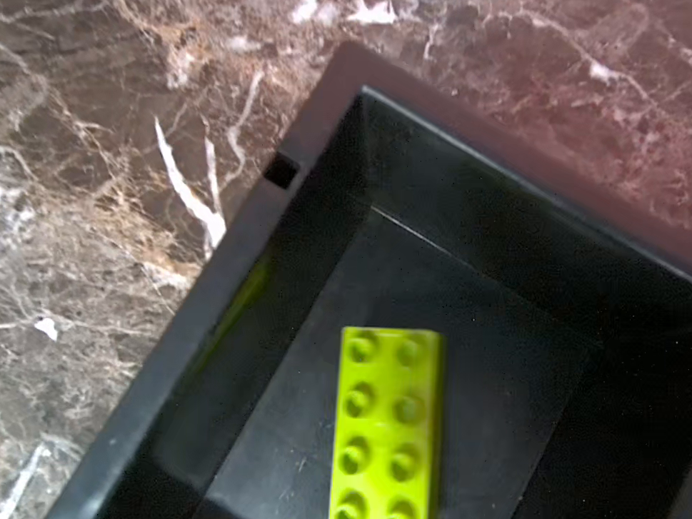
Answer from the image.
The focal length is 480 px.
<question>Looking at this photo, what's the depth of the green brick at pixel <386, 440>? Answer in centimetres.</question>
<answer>Close to 13.5 cm.</answer>
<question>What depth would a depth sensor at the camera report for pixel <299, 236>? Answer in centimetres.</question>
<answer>Looks like 12.6 cm.</answer>
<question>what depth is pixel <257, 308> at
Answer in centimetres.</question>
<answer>Somewhere near 12.5 cm.</answer>
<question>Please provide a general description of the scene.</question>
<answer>A black, angular container rests on a brown marbled surface with white veining. Inside it lies a lime-green studded toy brick, which is cut off by the bottom edge of the photo.</answer>
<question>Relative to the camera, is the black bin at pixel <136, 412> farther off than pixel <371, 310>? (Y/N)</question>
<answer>N.</answer>
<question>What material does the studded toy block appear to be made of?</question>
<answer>Glossy plastic</answer>
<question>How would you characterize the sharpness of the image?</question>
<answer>Slightly blurry</answer>
